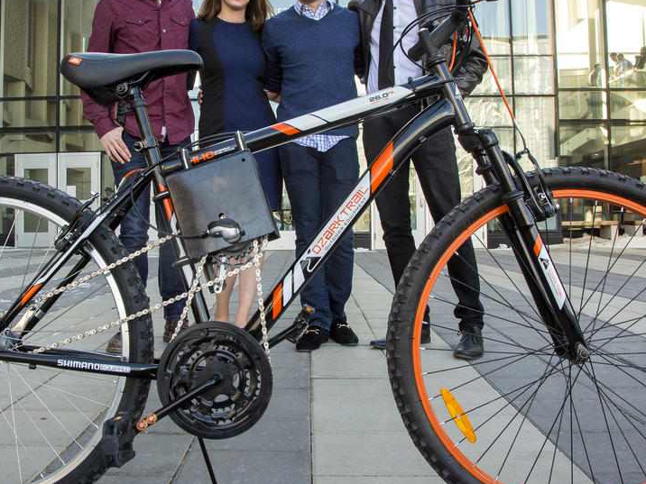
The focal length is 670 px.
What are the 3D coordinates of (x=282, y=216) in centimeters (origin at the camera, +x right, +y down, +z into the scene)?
(-91, -57, 1498)

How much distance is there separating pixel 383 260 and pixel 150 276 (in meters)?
4.81

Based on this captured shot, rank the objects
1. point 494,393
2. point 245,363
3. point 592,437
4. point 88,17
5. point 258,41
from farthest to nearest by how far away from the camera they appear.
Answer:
point 88,17
point 258,41
point 494,393
point 592,437
point 245,363

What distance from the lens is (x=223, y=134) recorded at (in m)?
1.80

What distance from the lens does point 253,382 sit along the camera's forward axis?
1664 millimetres

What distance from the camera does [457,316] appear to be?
333 cm

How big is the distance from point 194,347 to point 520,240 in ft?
2.91

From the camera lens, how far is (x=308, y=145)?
3342mm

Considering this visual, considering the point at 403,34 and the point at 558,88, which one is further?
the point at 558,88

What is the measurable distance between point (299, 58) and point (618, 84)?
1648 centimetres

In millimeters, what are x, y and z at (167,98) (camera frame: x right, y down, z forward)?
(-752, -693, 3168)

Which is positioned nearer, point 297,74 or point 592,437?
point 592,437

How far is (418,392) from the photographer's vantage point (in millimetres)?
1646

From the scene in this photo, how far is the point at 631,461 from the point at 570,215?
0.73 metres

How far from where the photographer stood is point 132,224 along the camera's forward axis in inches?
109

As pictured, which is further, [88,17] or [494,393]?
[88,17]

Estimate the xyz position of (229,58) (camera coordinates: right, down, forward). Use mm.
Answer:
(-461, -909, 3248)

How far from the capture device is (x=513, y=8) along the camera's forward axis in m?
16.2

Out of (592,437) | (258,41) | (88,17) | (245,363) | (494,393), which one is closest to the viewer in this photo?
(245,363)

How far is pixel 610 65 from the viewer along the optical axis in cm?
1747

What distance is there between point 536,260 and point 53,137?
17040 millimetres

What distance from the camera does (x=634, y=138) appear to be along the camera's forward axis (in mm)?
17952

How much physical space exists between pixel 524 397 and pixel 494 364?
586 mm
